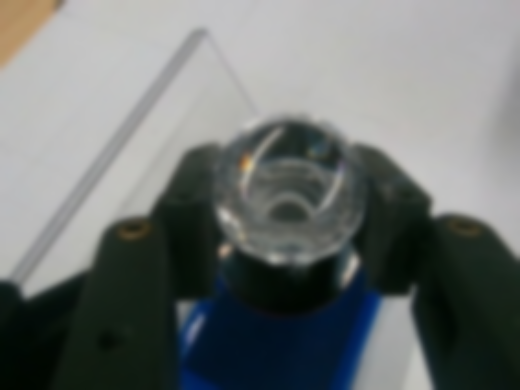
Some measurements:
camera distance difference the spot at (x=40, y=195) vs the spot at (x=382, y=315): 0.044 metres
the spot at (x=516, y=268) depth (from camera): 0.064 metres
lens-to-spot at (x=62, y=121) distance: 0.250 metres
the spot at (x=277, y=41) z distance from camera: 0.264 metres
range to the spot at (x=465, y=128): 0.223 metres
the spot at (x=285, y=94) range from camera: 0.244 metres
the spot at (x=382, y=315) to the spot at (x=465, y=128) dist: 0.131 metres
